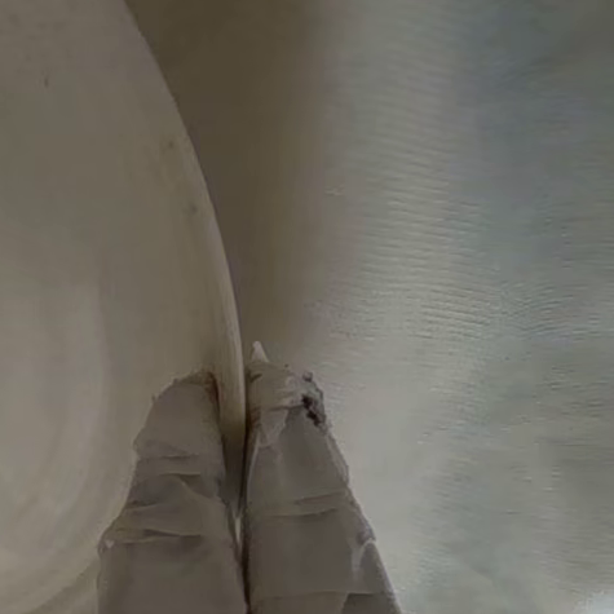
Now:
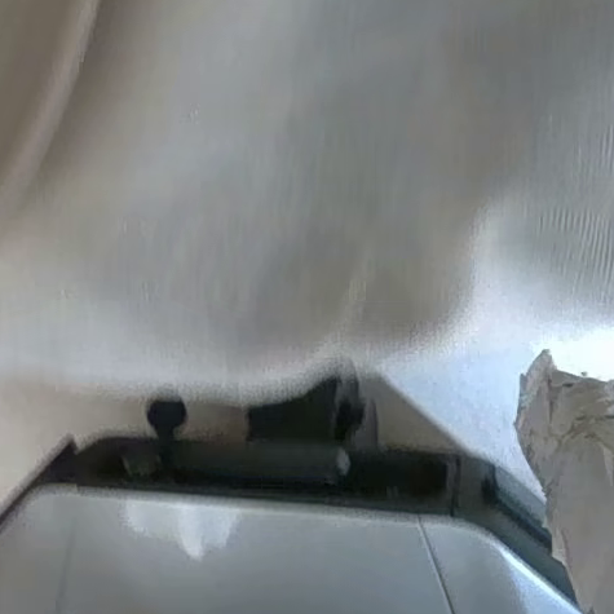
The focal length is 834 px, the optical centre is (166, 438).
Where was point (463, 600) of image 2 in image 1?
out of view
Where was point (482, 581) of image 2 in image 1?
out of view
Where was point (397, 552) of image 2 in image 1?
out of view
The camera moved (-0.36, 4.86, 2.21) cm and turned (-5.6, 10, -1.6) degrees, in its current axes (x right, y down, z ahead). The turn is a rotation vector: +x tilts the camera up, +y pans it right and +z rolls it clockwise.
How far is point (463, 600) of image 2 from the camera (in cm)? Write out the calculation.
In image 1: out of view, so can't triangulate
Depth by eye ≈ 40.4 cm
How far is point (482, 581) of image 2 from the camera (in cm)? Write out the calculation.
In image 1: out of view, so can't triangulate
Depth by eye ≈ 39.6 cm
